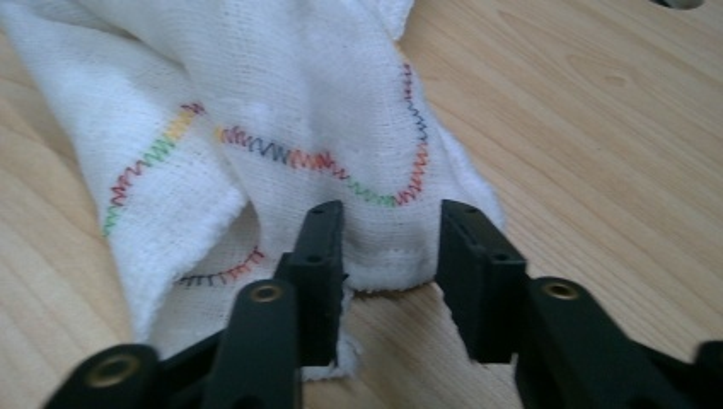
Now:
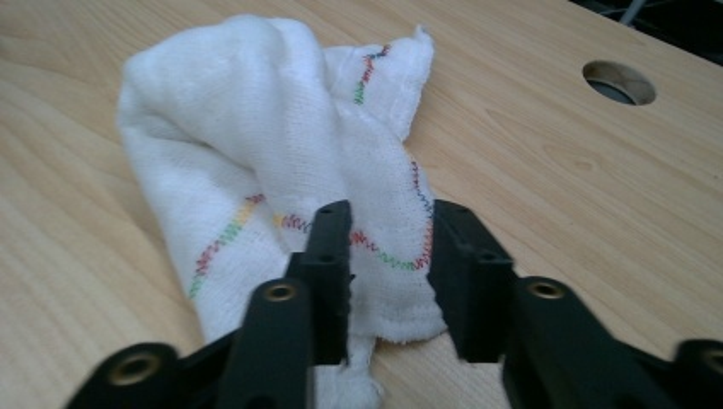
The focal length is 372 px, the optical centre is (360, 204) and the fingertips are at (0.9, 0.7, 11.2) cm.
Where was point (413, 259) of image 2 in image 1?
[395, 192]
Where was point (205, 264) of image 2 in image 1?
[123, 192]
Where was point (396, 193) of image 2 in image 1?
[380, 104]
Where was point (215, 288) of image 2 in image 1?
[137, 224]
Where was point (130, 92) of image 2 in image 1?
out of view
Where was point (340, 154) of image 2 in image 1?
[302, 43]
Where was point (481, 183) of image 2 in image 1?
[491, 99]
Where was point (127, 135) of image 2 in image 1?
[8, 14]
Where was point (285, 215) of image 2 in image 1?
[226, 127]
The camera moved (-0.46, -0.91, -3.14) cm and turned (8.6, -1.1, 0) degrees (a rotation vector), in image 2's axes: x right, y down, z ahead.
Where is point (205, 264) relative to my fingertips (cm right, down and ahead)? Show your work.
In image 1: (123, 192)
Lens distortion: small
Corrected for the turn = (123, 192) rotated by (-8.6, 1.1, 0) degrees = (131, 248)
Disparity in x = 131 - 205 = -74 px
Pixels from centre = 131 - 360 = -229 px
Depth = (focal length × move right - pixels from centre × move ahead) / disparity = (372 × (-0.46) - (-229) × (-3.14)) / (-74) = (-171.12 - 719.06) / (-74) = -890.18 / (-74) = 12.0 cm
Right of the camera = (x - centre x) × depth / focal length = (205 - 360) × 12.0 / 372 = -5.0 cm
Down from the camera = (y - centre y) × depth / focal length = (264 - 204) × 12.0 / 372 = 1.9 cm
From the fingertips = (right, down, depth) - fingertips = (-5.0, 1.9, 12.0) - (0.9, 0.7, 11.2) = (-5.9, 1.2, 0.8) cm
Between the fingers? no
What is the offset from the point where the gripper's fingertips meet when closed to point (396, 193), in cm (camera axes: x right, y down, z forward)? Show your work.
In image 1: (380, 104)
Lens distortion: small
Corrected for the turn = (380, 104) rotated by (-8.6, 1.1, 0) degrees = (387, 162)
Disparity in y = 162 - 193 = -31 px
Pixels from centre = 162 - 204 = -42 px
Depth = (focal length × move down - pixels from centre × move ahead) / disparity = (372 × (-0.91) - (-42) × (-3.14)) / (-31) = (-338.52 - 131.88) / (-31) = -470.4 / (-31) = 15.2 cm
Right of the camera = (x - centre x) × depth / focal length = (396 - 360) × 15.2 / 372 = 1.5 cm
Down from the camera = (y - centre y) × depth / focal length = (193 - 204) × 15.2 / 372 = -0.4 cm
From the fingertips = (right, down, depth) - fingertips = (1.5, -0.4, 15.2) - (0.9, 0.7, 11.2) = (0.6, -1.1, 4.0) cm
Between the fingers? no
